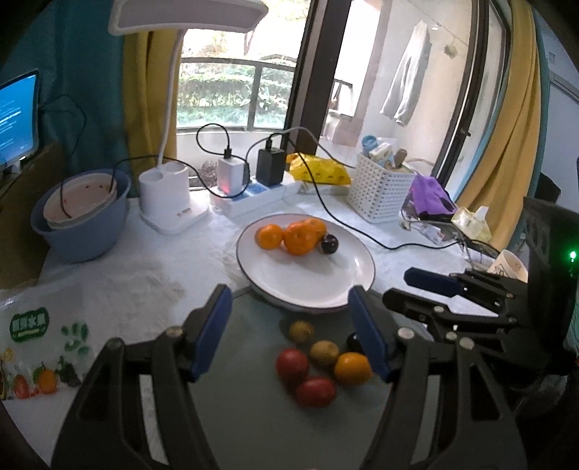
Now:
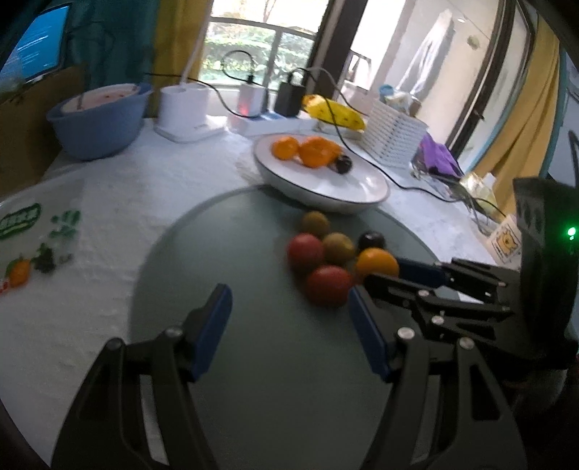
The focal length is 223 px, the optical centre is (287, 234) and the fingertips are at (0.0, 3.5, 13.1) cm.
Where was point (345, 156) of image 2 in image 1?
[331, 235]
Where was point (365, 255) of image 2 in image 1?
[343, 361]
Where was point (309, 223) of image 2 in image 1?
[295, 334]
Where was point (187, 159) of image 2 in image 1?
[175, 260]
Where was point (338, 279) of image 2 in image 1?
[323, 388]
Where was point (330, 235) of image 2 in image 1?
[316, 344]
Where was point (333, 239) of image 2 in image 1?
[319, 349]
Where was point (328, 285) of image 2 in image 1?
[313, 397]
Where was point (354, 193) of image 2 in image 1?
[340, 282]
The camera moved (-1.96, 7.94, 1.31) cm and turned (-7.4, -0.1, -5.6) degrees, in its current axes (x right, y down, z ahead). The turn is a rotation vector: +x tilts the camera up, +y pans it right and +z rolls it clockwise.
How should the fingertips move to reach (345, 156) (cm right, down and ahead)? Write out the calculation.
In image 1: (331, 235)
Lens distortion: too large to triangulate
Estimated depth: about 29.5 cm
Right of the camera: about 8.2 cm
Down from the camera: about -11.0 cm
Offset = (right, down, depth) - fingertips = (8.2, -11.0, 29.5) - (0.0, 3.5, 13.1) = (8.2, -14.5, 16.4) cm
If I closed now, would that point be between the fingertips? no
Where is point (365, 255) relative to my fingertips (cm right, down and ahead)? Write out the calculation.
In image 1: (343, 361)
Lens distortion: too large to triangulate
Estimated depth: about 16.8 cm
Right of the camera: about 6.2 cm
Down from the camera: about 1.7 cm
Offset = (right, down, depth) - fingertips = (6.2, 1.7, 16.8) - (0.0, 3.5, 13.1) = (6.2, -1.8, 3.7) cm
If I closed now, would that point be between the fingertips? no
